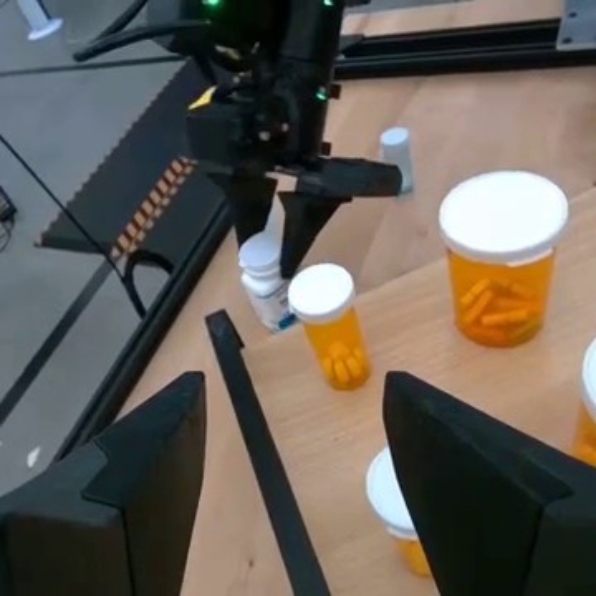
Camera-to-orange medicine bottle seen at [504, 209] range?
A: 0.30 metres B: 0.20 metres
B
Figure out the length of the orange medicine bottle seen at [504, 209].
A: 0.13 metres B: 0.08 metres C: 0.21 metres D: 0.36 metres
B
